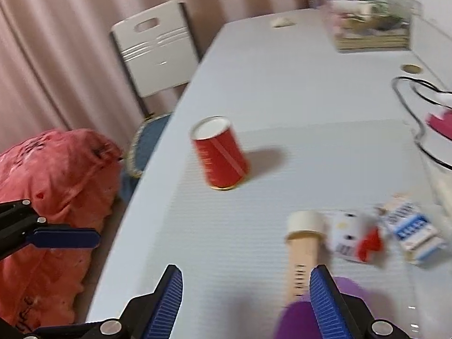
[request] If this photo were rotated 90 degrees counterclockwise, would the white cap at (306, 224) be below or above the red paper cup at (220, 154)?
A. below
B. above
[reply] B.
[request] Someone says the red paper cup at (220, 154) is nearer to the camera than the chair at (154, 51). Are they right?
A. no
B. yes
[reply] B.
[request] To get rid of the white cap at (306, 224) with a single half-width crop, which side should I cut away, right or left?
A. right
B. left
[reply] A.
